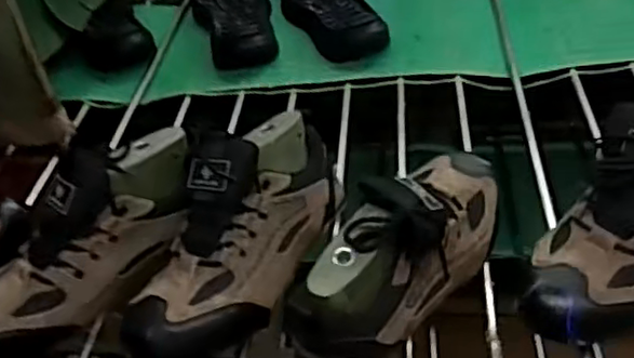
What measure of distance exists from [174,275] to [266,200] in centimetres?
10.1

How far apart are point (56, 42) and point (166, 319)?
0.572 meters

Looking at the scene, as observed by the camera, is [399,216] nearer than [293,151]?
Yes

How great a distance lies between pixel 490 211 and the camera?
61.8cm

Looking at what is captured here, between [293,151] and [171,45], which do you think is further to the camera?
[171,45]

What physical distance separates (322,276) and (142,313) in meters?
0.165

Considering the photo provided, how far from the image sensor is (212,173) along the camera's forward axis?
59.7 centimetres

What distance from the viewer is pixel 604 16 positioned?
37.57 inches

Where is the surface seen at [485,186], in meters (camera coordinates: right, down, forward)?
(0.155, 0.007, 0.637)

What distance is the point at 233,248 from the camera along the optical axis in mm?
588

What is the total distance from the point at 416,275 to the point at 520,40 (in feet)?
1.724

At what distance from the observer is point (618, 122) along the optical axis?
0.558 meters

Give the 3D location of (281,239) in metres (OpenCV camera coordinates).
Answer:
(-0.031, 0.053, 0.614)

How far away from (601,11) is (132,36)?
65.3 centimetres

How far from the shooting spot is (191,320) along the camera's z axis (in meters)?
0.555

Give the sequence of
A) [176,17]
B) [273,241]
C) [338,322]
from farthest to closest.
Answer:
[176,17]
[273,241]
[338,322]

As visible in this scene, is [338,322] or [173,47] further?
[173,47]

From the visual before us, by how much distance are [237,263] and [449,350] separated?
45.5cm

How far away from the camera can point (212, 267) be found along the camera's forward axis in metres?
0.579

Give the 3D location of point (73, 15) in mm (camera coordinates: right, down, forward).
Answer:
(-351, -236, 1015)

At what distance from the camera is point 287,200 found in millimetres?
627

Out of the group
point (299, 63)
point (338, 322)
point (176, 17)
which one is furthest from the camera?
point (176, 17)

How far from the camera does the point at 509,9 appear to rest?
39.85 inches
